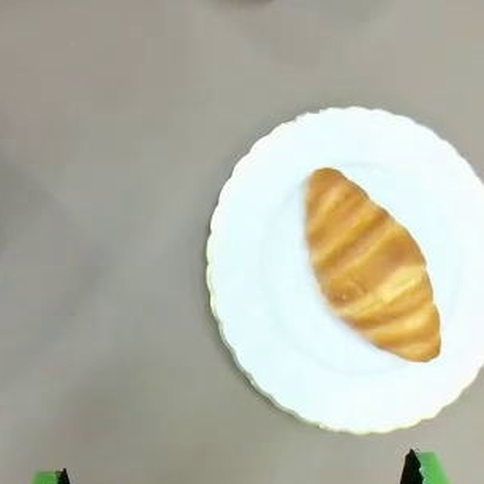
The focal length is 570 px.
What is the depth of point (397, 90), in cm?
38.8
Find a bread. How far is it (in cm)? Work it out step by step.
Position in the image: (370, 261)
Edge pixels: (344, 175), (391, 354)
Size in pixels = √((391 − 344)² + (354 − 175)²) = 185 px
True size ≈ 12.2 cm
Distance from the camera = focal length × true size / size in pixels = 570 × 12.2 / 185 = 37.6 cm
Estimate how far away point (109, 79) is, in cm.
36.8
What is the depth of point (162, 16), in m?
0.371
